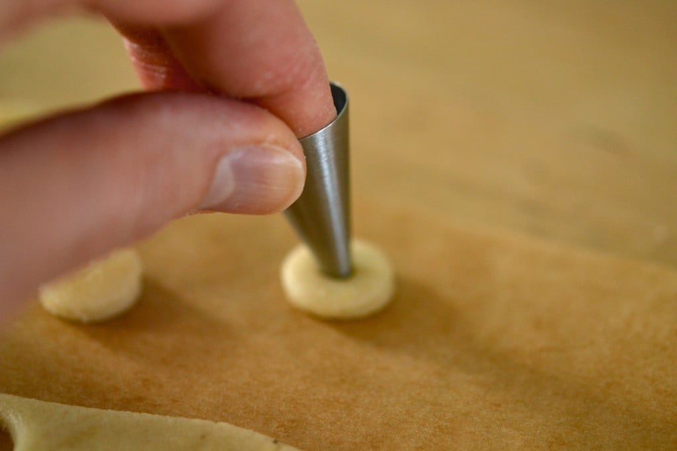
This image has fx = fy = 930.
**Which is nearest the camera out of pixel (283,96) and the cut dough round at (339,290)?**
pixel (283,96)

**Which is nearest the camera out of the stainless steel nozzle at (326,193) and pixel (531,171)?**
the stainless steel nozzle at (326,193)

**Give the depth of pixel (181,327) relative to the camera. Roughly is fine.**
15 centimetres

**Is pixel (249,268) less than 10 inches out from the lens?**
yes

